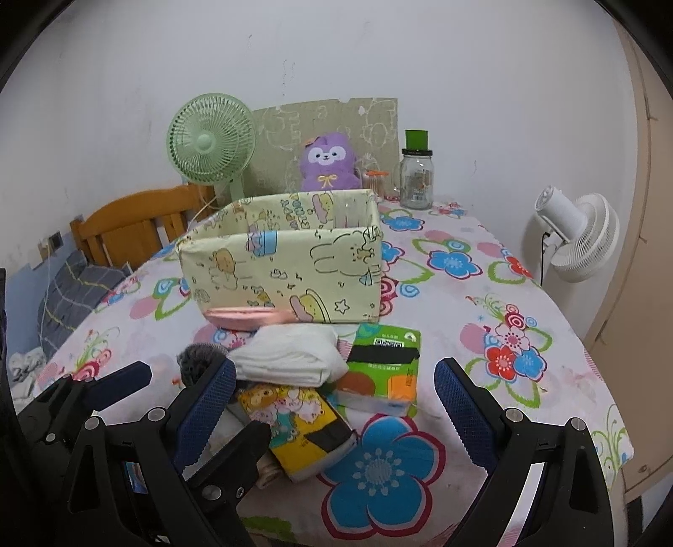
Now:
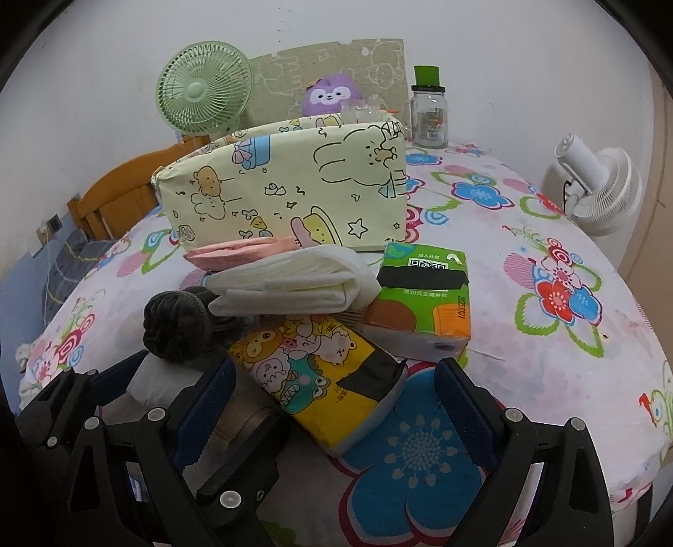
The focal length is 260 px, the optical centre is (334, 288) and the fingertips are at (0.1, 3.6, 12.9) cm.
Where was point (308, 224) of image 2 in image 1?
[303, 302]
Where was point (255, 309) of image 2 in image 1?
[260, 378]
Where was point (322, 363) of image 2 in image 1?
[298, 420]
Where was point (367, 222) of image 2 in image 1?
[349, 302]
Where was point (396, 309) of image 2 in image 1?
[361, 379]
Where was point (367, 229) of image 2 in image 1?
[349, 307]
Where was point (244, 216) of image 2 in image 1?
[252, 290]
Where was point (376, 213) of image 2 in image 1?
[356, 296]
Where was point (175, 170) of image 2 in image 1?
[196, 246]
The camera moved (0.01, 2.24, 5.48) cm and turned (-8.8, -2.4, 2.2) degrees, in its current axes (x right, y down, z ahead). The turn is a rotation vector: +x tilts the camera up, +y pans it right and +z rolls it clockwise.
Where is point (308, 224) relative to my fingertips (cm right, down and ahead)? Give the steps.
In image 1: (303, 302)
Lens distortion: small
Corrected for the turn = (303, 302) rotated by (8.8, 2.4, -2.2) degrees = (314, 263)
Parallax in y = 263 - 224 = 39 px
Pixels from centre = 263 - 288 = -25 px
Depth = (focal length * move down - pixels from centre * move ahead) / parallax = (260 * 2.24 - (-25) * 5.48) / 39 = (582.4 - (-137)) / 39 = 719.4 / 39 = 18.4 cm
Right of the camera = (x - centre x) * depth / focal length = (308 - 334) * 18.4 / 260 = -1.8 cm
Down from the camera = (y - centre y) * depth / focal length = (224 - 288) * 18.4 / 260 = -4.5 cm
Offset = (right, down, depth) - fingertips = (-1.8, -4.5, 18.4) - (0.1, 3.6, 12.9) = (-1.9, -8.1, 5.5) cm
Between the fingers? no
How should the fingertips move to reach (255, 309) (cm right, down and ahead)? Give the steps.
In image 1: (260, 378)
Lens distortion: small
Corrected for the turn = (260, 378) rotated by (8.8, 2.4, -2.2) degrees = (277, 337)
Parallax in y = 337 - 309 = 28 px
Pixels from centre = 337 - 288 = 49 px
Depth = (focal length * move down - pixels from centre * move ahead) / parallax = (260 * 2.24 - 49 * 5.48) / 28 = (582.4 - 268.52) / 28 = 313.88 / 28 = 11.2 cm
Right of the camera = (x - centre x) * depth / focal length = (255 - 334) * 11.2 / 260 = -3.4 cm
Down from the camera = (y - centre y) * depth / focal length = (309 - 288) * 11.2 / 260 = 0.9 cm
Offset = (right, down, depth) - fingertips = (-3.4, 0.9, 11.2) - (0.1, 3.6, 12.9) = (-3.5, -2.7, -1.7) cm
Between the fingers? no
